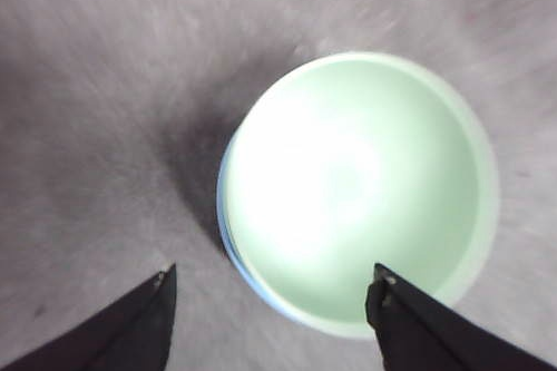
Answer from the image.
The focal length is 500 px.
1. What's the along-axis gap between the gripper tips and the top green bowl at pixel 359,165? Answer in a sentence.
The forward offset of the top green bowl at pixel 359,165 from the gripper's fingertips along the tool axis is 20.1 cm.
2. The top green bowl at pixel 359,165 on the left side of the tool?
No.
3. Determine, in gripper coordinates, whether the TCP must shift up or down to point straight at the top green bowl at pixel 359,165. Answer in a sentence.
For pointing at the top green bowl at pixel 359,165, the required vertical shift in the gripper's own frame is down.
